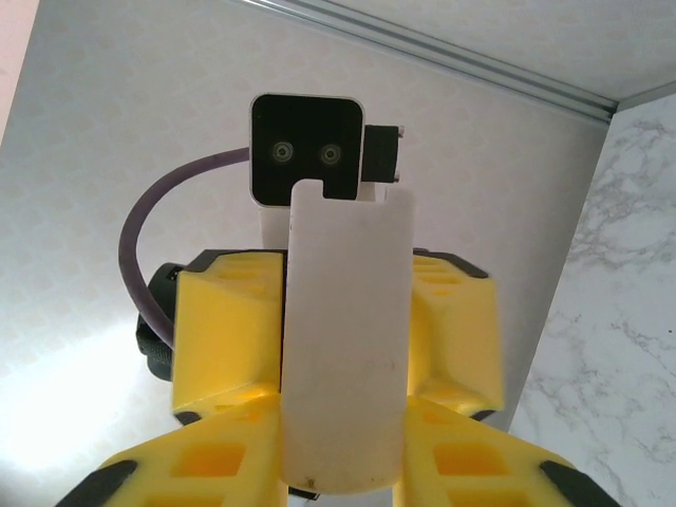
Distance of the flat white battery cover located at 343,317 relative to pixel 619,233?
(A) 0.942 metres
(B) 0.460 metres
(C) 0.321 metres
(D) 0.658 metres
(D)

Is pixel 503,242 or is the flat white battery cover located at 343,317 the farther one from the camera?
(A) the flat white battery cover located at 343,317
(B) pixel 503,242
(B)

I'd like the distance from the camera to pixel 180,351.
(A) 0.054 metres
(B) 0.089 metres
(C) 0.033 metres
(D) 0.020 metres
(B)

Judge whether pixel 338,161 lies more than 0.4 metres away from the camera.
(A) Yes
(B) No
(B)

